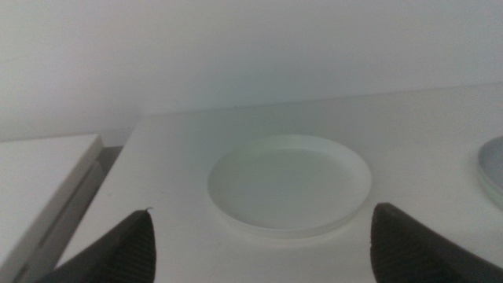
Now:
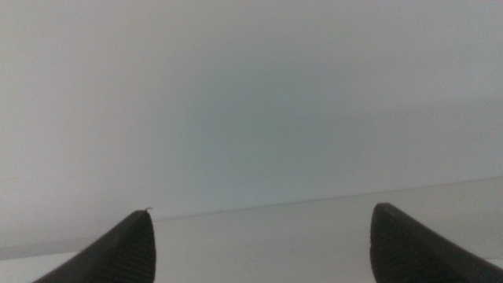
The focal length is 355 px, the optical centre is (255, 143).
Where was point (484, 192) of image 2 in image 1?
out of view
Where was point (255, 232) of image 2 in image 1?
[268, 122]
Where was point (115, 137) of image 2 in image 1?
[122, 11]
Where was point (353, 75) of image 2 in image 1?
out of view
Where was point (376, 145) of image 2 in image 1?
[407, 33]
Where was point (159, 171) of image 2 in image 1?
[168, 55]
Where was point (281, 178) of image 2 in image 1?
[300, 70]
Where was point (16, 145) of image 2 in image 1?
[21, 15]
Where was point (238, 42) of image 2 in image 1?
out of view
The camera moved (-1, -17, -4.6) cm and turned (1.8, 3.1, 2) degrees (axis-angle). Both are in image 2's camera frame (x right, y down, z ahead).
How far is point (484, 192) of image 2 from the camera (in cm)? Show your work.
Same point in image 1: out of view, so can't triangulate
Estimated depth ≈ 64.7 cm
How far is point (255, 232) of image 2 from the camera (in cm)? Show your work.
Same point in image 1: (268, 122)
Lens distortion: small
With the camera's turn undone = (268, 122) rotated by (-1.8, -3.1, -2) degrees = (248, 133)
Shift in y = 133 − 232 = -99 px
Pixels from centre = 133 − 143 = -10 px
Depth = (focal length × move down − pixels from centre × move ahead) ÷ shift = (355 × (-17) − (-10) × (-4.6)) ÷ (-99) = (-6035 − 46) ÷ (-99) = -6081 ÷ (-99) = 61.4 cm
